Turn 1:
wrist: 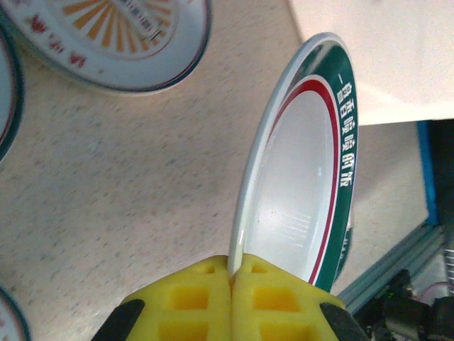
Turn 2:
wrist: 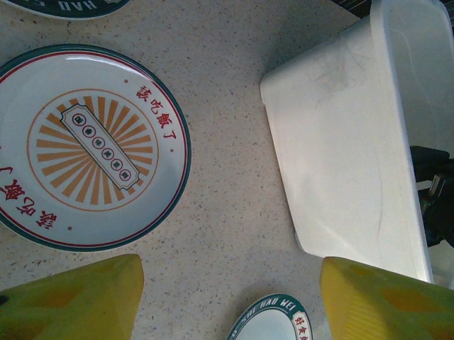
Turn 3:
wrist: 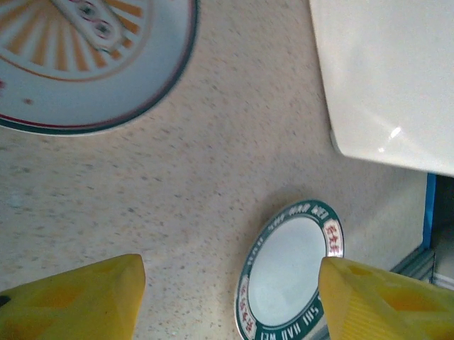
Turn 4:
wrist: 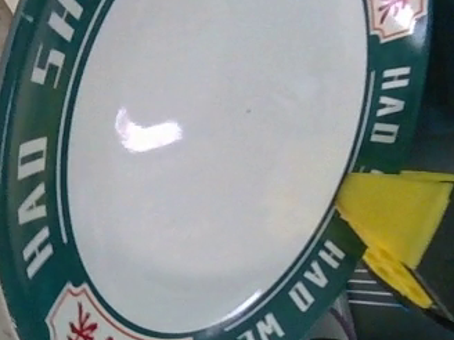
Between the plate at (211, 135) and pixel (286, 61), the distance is 0.04 meters.
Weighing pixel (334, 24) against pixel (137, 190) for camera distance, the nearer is pixel (137, 190).
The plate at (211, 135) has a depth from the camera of 0.16 meters.
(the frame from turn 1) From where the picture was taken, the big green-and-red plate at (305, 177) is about 0.18 meters away.
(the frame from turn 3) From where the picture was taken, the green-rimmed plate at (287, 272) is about 0.33 meters away.
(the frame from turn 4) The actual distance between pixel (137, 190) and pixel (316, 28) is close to 0.08 meters.
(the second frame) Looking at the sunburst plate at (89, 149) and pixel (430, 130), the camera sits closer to the sunburst plate at (89, 149).
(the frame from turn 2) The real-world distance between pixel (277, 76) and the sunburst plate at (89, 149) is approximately 0.24 meters.
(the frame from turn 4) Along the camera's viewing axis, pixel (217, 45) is 0.15 meters out.
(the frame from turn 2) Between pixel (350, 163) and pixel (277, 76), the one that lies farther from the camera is pixel (277, 76).
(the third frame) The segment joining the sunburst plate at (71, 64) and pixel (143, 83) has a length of 0.05 meters.
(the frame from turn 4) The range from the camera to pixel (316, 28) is 0.18 meters.
